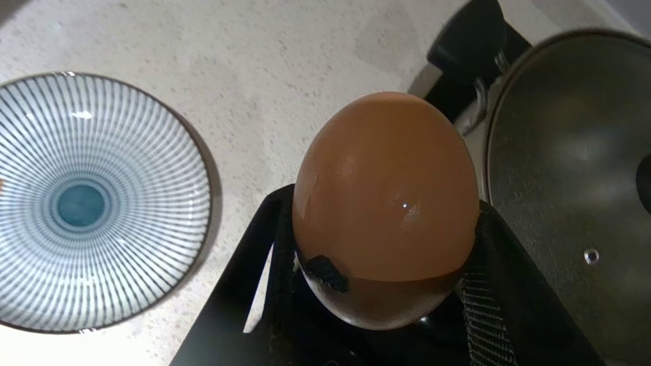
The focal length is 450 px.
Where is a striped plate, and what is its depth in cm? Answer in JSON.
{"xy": [61, 201], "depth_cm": 30.9}
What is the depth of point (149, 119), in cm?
31.4
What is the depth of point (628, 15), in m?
0.467
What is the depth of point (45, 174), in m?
0.309
